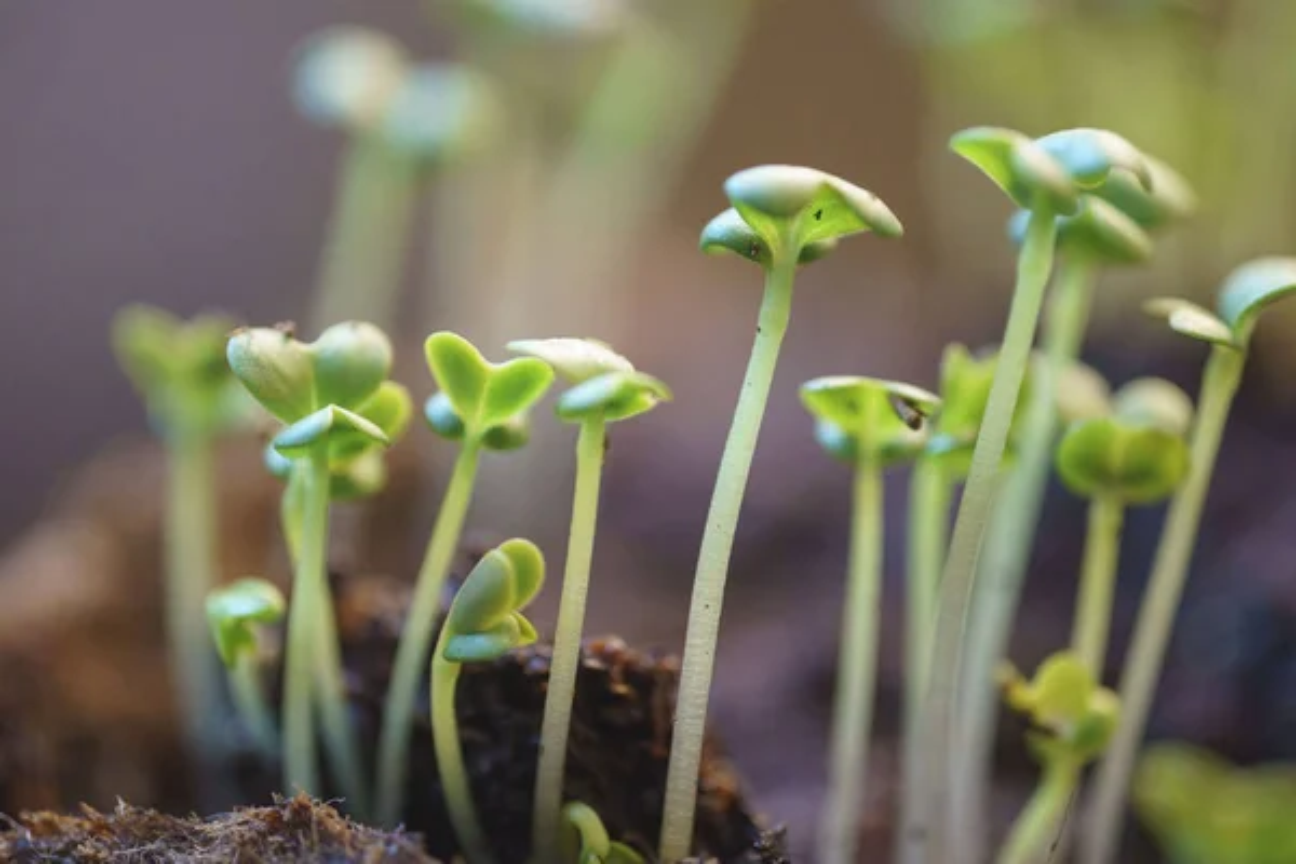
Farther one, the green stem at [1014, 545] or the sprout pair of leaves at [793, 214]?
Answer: The green stem is further away.
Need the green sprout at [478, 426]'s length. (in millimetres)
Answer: I'd put the green sprout at [478, 426] at 33 millimetres.
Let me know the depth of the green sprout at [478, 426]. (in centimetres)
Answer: I'd estimate 14.9 centimetres.
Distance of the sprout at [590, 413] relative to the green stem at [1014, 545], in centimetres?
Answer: Approximately 5.7 centimetres.
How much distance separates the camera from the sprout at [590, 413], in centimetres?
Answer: The sprout at [590, 413] sits about 14.1 centimetres away.
